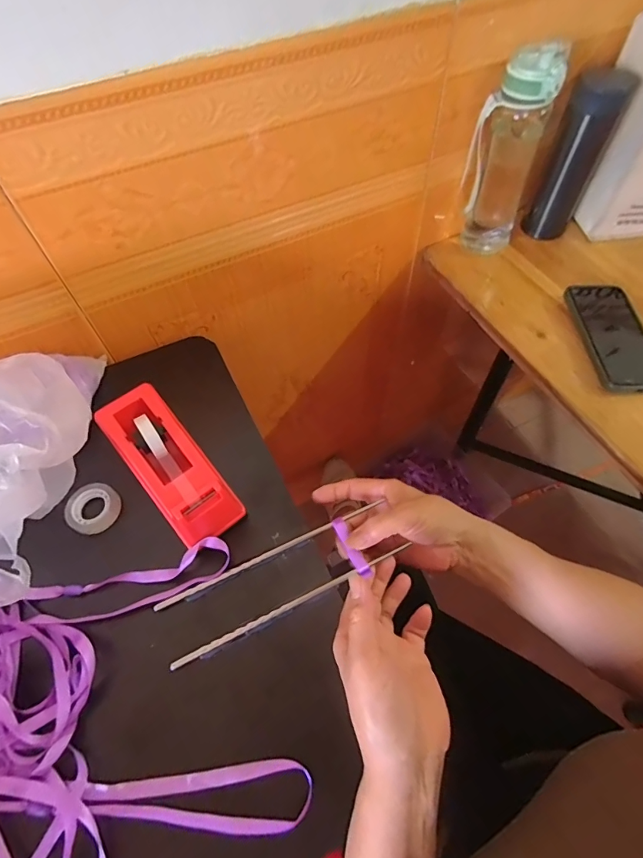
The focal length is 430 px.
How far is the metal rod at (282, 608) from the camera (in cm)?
36.8
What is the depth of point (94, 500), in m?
0.41
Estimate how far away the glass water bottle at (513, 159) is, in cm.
55.7
